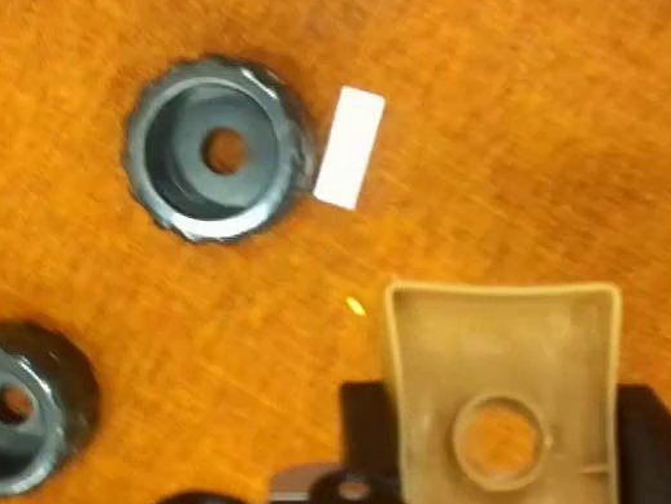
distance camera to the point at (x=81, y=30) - 13.3 inches
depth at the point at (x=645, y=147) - 12.5 inches
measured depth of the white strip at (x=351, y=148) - 13.0 inches
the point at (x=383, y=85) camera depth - 12.8 inches
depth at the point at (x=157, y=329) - 13.8 inches
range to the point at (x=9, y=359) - 13.1 inches
